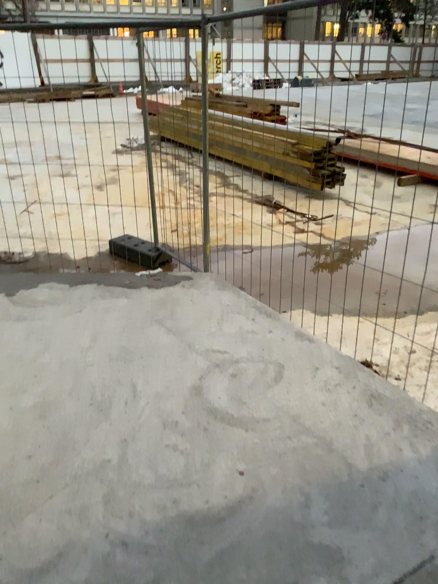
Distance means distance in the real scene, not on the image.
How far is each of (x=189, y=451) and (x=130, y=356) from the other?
86 cm

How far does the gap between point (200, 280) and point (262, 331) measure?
2.98 ft

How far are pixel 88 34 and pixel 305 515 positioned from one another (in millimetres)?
3065

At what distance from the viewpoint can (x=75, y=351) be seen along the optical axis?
2.74 meters

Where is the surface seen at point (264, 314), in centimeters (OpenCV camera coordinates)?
(30, 19, 308)

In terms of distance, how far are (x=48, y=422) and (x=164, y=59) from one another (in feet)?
8.40

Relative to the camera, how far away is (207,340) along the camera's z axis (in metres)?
2.81

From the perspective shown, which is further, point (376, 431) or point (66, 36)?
point (66, 36)

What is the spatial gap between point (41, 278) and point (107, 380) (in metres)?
1.71

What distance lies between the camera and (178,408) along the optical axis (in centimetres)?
222

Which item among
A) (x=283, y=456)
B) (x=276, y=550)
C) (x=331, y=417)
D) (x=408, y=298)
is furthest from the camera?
(x=408, y=298)

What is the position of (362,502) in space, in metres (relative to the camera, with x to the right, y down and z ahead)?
(0.50, 0.75, 1.68)

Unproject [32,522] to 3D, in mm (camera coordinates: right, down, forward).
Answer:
(-642, 817, 1669)

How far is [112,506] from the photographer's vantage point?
172 centimetres

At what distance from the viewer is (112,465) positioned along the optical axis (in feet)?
6.23

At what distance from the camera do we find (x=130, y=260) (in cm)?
386

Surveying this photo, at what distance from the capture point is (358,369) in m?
2.43

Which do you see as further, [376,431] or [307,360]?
[307,360]

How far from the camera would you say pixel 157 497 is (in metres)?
1.74

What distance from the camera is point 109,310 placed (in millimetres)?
3242

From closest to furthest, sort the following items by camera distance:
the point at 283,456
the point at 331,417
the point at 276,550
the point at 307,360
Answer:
the point at 276,550
the point at 283,456
the point at 331,417
the point at 307,360

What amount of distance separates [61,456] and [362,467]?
3.89 feet
